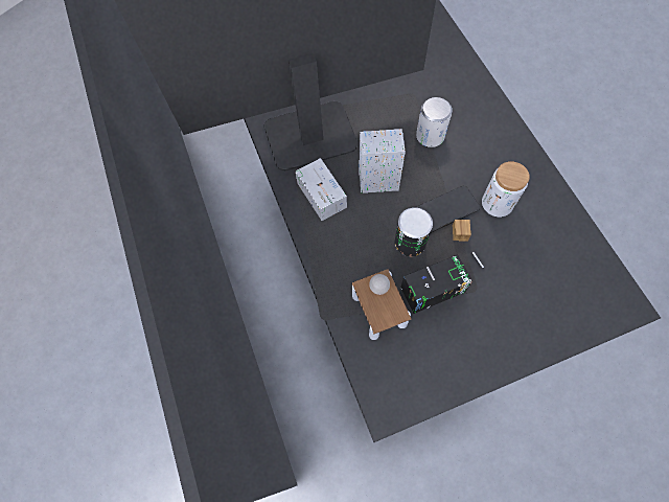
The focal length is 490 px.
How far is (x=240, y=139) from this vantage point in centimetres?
236.7

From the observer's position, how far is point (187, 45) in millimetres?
928

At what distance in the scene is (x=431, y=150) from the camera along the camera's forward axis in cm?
126.1

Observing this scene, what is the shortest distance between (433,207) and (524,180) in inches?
8.52

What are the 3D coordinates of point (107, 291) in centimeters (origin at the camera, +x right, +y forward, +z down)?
(-96.3, 207.5, 17.1)

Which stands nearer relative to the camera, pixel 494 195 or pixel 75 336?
pixel 494 195

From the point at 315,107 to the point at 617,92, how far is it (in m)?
1.951

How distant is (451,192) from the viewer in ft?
3.933

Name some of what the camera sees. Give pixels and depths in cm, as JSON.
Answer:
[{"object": "ball", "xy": [379, 283], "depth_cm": 100.1}, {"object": "block", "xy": [461, 230], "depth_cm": 112.9}, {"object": "box", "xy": [321, 189], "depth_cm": 115.7}, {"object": "jar", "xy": [505, 188], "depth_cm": 106.8}]

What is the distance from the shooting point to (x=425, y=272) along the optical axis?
104.7 centimetres

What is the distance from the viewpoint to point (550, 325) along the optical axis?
3.501ft

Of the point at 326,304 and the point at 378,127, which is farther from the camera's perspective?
the point at 378,127

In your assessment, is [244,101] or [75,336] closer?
[244,101]

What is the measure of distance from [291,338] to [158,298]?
3.831 ft

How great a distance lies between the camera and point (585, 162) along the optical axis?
2.247 meters

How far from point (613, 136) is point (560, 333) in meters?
1.648

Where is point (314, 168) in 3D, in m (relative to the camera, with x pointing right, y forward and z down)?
(-0.049, 1.181, -0.198)

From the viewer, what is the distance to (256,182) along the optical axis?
2266 millimetres
